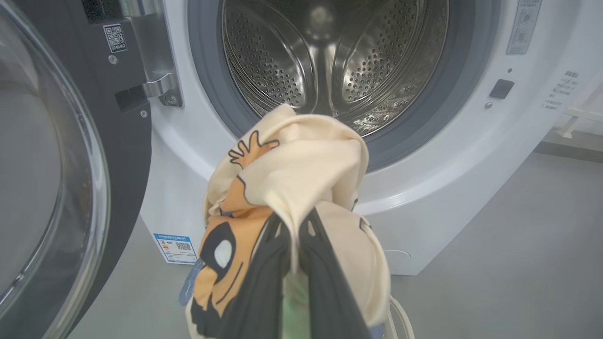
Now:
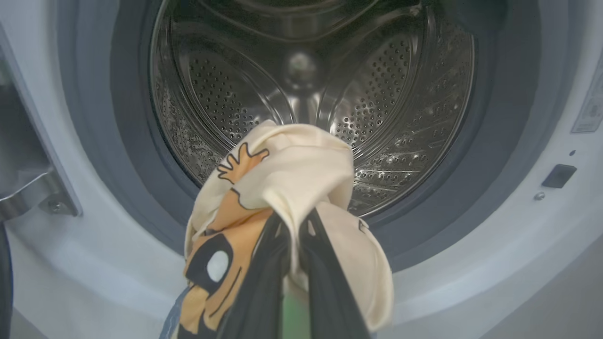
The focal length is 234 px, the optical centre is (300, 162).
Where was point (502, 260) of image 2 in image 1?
[463, 159]
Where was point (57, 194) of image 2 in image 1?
[173, 89]
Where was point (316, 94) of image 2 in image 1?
[333, 44]
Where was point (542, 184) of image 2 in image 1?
[490, 95]
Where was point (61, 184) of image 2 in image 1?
[177, 82]
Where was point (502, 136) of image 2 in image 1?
[458, 58]
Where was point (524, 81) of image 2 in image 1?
[468, 16]
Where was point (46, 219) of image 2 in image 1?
[162, 109]
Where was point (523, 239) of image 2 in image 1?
[479, 142]
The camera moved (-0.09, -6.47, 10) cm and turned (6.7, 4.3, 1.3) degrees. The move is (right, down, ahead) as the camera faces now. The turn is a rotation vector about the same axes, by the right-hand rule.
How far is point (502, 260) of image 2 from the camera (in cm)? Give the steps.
Match in image 1: (463, 159)
Lens distortion: too large to triangulate
Depth by eye ≈ 20.9 cm
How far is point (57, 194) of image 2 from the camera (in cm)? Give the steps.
Match in image 1: (173, 89)
Lens distortion: too large to triangulate
Depth by eye ≈ 13.9 cm
